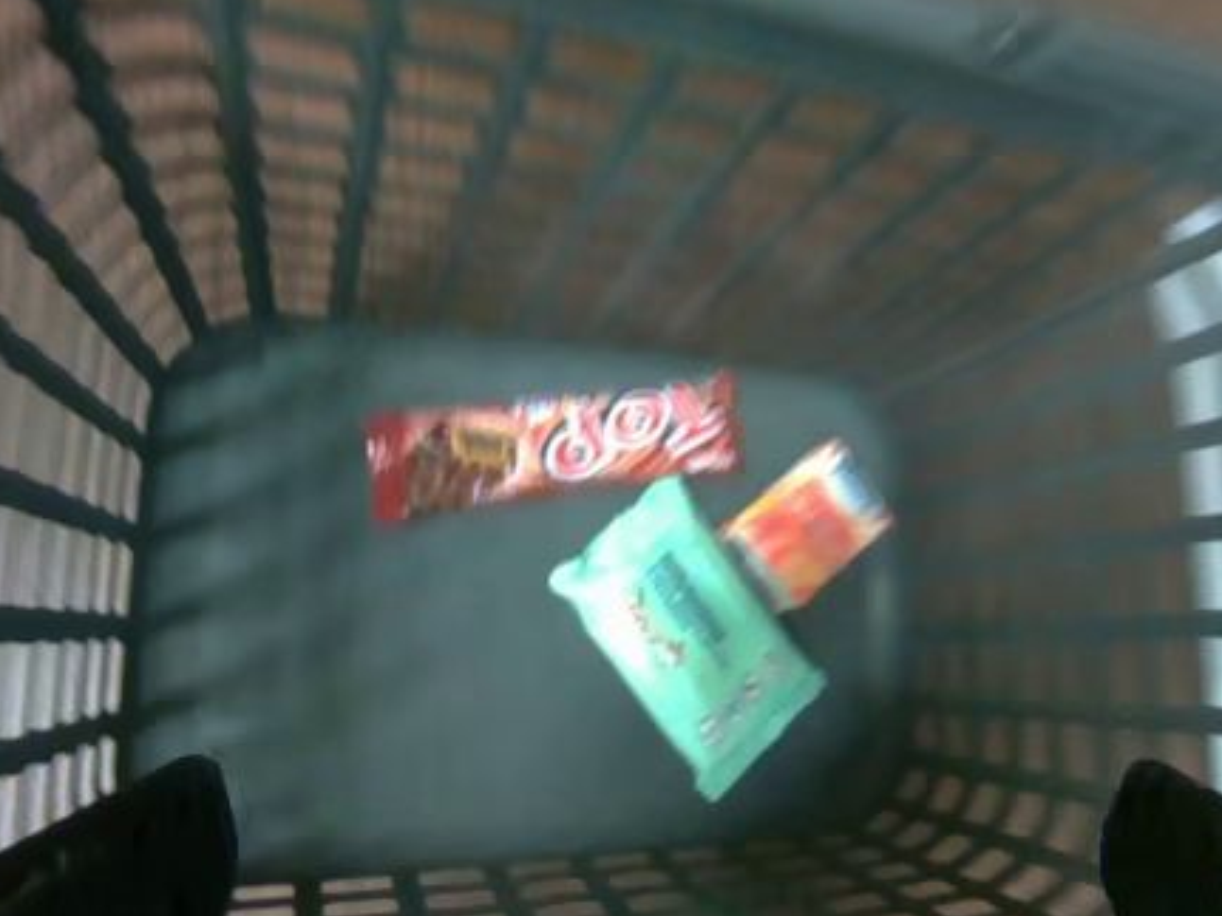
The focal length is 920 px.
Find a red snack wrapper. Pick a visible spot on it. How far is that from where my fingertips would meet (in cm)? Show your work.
Where the fingertips would meet: at (652, 812), depth: about 9.5 cm
Red snack wrapper: at (457, 458), depth: about 40.4 cm
Forward = object depth - fingertip depth = 40.4 - 9.5 = 30.9 cm
Right of the fingertips: about -8.8 cm
Down from the fingertips: about -4.6 cm
Straight-line distance = sqrt(forward^2 + right^2 + down^2) = sqrt(30.9^2 + (-8.8)^2 + (-4.6)^2) = 32.5 cm
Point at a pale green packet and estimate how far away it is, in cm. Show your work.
Location: (690, 636)
Edges: (610, 525), (769, 743)
Size in the image = sqrt((769 - 610)^2 + (743 - 525)^2) = 270 px
Physical size: about 12.9 cm
Distance from the camera = focal length * physical size / size in the image = 920 * 12.9 / 270 = 44.0 cm
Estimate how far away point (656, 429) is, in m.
0.440
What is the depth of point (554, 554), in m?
0.430
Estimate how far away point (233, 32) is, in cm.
22.6
